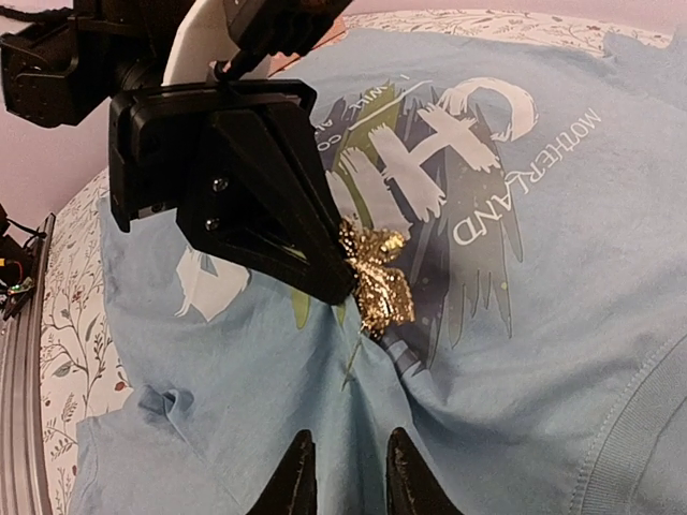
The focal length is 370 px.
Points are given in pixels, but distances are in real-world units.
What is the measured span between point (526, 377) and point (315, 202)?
0.340 feet

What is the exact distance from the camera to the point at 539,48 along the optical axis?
28.9 cm

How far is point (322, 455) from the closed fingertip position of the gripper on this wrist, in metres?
0.04

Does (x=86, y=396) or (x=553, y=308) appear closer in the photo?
(x=553, y=308)

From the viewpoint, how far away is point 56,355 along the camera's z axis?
0.25m

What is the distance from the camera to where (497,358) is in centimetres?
13.2

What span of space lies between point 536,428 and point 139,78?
0.23 meters

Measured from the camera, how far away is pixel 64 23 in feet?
0.44

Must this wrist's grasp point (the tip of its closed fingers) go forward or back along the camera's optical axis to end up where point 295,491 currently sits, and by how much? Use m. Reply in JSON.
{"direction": "back", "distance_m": 0.029}

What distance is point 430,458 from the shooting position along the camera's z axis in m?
0.12

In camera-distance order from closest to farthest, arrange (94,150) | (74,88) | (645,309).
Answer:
(645,309) < (74,88) < (94,150)

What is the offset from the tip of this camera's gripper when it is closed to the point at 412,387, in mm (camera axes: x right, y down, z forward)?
(24, -2, 38)

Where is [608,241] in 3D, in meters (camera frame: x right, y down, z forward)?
(0.124, -0.006, 0.143)

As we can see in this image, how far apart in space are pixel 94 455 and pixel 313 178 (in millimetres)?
209

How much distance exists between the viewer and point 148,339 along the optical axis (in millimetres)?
214

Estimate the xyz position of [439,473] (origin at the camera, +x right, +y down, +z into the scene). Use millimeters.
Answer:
(33, 77, 111)

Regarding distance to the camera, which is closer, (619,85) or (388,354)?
(388,354)

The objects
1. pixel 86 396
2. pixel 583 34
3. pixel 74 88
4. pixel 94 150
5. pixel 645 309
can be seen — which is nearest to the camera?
pixel 645 309

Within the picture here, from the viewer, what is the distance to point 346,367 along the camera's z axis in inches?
5.75

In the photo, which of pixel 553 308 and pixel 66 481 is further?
pixel 66 481

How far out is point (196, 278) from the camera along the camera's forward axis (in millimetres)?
234

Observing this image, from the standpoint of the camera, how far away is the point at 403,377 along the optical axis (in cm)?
13.6

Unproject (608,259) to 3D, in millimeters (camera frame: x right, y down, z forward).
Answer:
(120, 2, 138)

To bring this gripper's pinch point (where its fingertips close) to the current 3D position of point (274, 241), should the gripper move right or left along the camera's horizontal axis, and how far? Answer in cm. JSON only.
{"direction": "left", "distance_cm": 3.1}

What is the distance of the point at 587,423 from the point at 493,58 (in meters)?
0.33

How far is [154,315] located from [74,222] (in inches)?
15.02

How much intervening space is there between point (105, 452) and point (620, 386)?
0.26 meters
